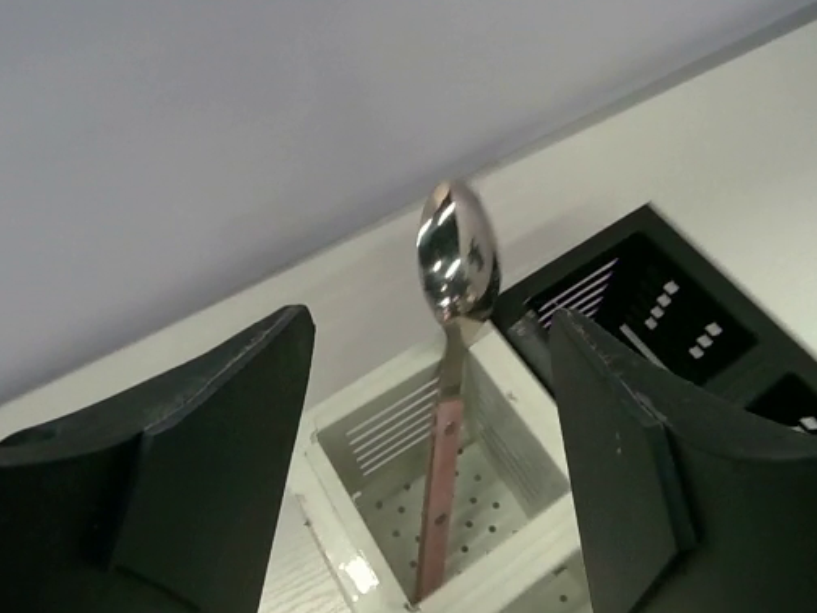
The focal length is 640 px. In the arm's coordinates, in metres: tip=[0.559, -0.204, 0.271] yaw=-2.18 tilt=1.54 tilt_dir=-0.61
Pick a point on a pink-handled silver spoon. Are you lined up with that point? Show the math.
Pink-handled silver spoon: pixel (441, 474)
Going straight down, the gripper lands at: (432, 514)
Gap right in the image ≈ 0.003 m
Gap up in the image ≈ 0.014 m
Image right, in the arm's axes = (cos(yaw), sin(yaw)) = (cos(-2.18), sin(-2.18)) = (-0.572, -0.820)
Image up, in the arm's axes = (-sin(yaw), cos(yaw)) = (0.820, -0.572)
Move = gap right × image right + gap up × image up = 0.003 × (-0.572, -0.820) + 0.014 × (0.820, -0.572) = (0.010, -0.010) m
New position = tip + move = (0.559, -0.204) + (0.010, -0.010) = (0.569, -0.214) m
Length of the move = √(0.010² + (-0.010)²) = 0.014 m
Lined up (within 0.02 m)? 0.014 < 0.02, so yes
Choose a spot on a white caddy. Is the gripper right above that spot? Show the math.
White caddy: pixel (367, 437)
Going straight down, the gripper lands at: (432, 514)
Gap right in the image ≈ -0.030 m
Gap up in the image ≈ 0.028 m
Image right, in the arm's axes = (cos(yaw), sin(yaw)) = (cos(-2.18), sin(-2.18)) = (-0.572, -0.820)
Image up, in the arm's axes = (-sin(yaw), cos(yaw)) = (0.820, -0.572)
Move = gap right × image right + gap up × image up = -0.030 × (-0.572, -0.820) + 0.028 × (0.820, -0.572) = (0.040, 0.009) m
New position = tip + move = (0.559, -0.204) + (0.040, 0.009) = (0.599, -0.195) m
Length of the move = √(0.040² + 0.009²) = 0.041 m
Lined up (within 0.02 m)? 0.041 ≥ 0.02, so no
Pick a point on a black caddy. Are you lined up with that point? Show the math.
Black caddy: pixel (655, 307)
Going straight down, the gripper lands at: (432, 514)
Gap right in the image ≈ 0.115 m
Gap up in the image ≈ 0.103 m
Image right, in the arm's axes = (cos(yaw), sin(yaw)) = (cos(-2.18), sin(-2.18)) = (-0.572, -0.820)
Image up, in the arm's axes = (-sin(yaw), cos(yaw)) = (0.820, -0.572)
Move = gap right × image right + gap up × image up = 0.115 × (-0.572, -0.820) + 0.103 × (0.820, -0.572) = (0.019, -0.153) m
New position = tip + move = (0.559, -0.204) + (0.019, -0.153) = (0.578, -0.357) m
Length of the move = √(0.019² + (-0.153)²) = 0.154 m
Lined up (within 0.02 m)? 0.154 ≥ 0.02, so no
